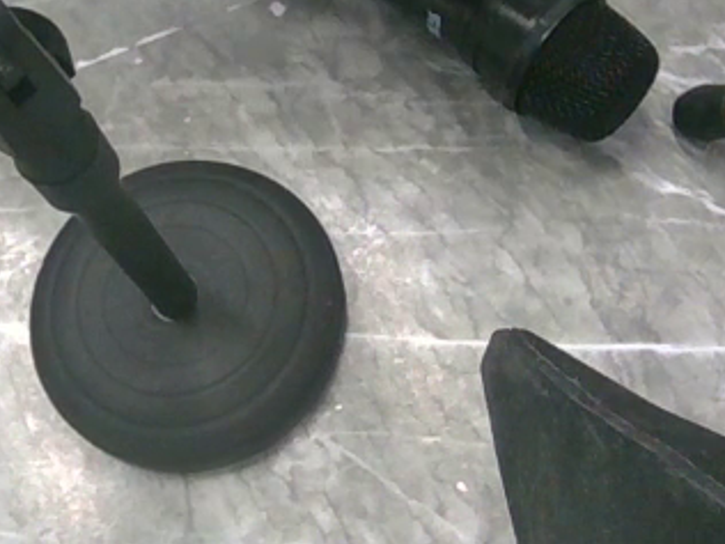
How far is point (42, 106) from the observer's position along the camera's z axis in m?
0.208

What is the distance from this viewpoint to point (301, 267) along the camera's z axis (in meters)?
0.354

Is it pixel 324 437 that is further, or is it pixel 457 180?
pixel 457 180

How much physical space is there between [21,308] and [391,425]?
5.72 inches

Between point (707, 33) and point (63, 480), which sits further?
point (707, 33)

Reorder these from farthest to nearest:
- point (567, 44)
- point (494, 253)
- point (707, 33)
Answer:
point (707, 33)
point (494, 253)
point (567, 44)

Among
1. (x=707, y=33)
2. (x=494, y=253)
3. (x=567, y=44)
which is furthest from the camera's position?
(x=707, y=33)

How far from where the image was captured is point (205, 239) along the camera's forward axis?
35.9cm

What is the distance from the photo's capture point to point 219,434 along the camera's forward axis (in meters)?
0.334

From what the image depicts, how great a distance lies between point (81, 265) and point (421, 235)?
125mm

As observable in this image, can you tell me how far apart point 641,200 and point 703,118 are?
0.035 metres

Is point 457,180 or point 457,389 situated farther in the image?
point 457,180

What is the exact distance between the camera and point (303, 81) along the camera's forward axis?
1.288 ft

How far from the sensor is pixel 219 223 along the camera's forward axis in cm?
36.2

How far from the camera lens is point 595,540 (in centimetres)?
11.1

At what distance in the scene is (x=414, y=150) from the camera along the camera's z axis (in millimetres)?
379

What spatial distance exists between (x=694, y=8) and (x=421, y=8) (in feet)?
0.347

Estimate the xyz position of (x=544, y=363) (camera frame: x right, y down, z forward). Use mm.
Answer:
(22, 11, 129)

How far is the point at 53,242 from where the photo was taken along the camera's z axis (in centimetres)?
36.3

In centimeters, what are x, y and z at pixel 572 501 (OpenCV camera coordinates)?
(2.3, 2.6, 11.7)

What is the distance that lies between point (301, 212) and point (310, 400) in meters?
0.070

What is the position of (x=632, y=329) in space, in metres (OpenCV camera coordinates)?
(0.089, 0.019, 0.351)

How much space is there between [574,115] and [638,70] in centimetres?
2.5
